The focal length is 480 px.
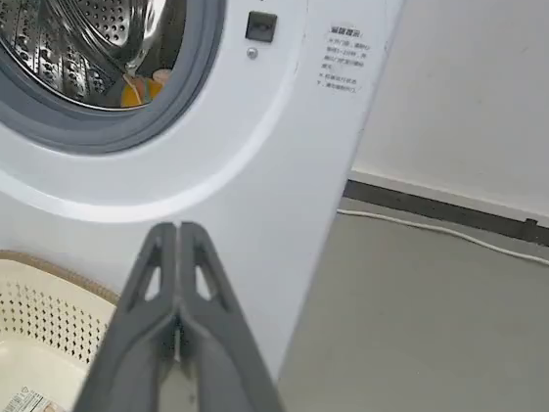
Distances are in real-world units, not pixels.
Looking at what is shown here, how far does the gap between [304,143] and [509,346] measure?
600 mm

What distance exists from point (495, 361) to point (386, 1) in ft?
2.107

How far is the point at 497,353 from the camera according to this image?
0.819 m

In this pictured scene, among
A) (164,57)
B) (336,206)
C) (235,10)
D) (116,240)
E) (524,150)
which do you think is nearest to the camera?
(235,10)

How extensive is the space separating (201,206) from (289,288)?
12.9 cm

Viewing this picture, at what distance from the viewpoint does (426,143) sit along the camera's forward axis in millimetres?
989

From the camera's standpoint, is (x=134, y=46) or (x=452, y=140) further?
(x=452, y=140)

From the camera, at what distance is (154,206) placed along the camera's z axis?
51.2cm

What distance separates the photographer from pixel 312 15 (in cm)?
36.5

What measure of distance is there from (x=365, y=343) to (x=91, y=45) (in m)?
0.683

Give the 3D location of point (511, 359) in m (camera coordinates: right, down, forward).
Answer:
(0.355, 0.235, 0.815)

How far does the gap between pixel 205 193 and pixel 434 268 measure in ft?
1.985

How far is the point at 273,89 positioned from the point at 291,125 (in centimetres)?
3.6

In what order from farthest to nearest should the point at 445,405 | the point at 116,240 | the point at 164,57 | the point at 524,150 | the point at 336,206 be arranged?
the point at 524,150, the point at 164,57, the point at 445,405, the point at 116,240, the point at 336,206

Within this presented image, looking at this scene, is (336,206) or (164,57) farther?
(164,57)

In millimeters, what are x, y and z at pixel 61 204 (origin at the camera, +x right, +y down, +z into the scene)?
(-253, -3, 538)

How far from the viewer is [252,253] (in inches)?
19.87

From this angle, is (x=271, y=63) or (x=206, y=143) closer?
(x=271, y=63)

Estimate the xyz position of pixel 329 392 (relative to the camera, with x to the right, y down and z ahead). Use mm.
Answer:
(74, 263, 702)

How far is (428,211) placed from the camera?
41.67 inches

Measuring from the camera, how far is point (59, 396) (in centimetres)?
58.8

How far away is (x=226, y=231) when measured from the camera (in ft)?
1.623

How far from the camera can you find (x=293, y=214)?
0.467 meters
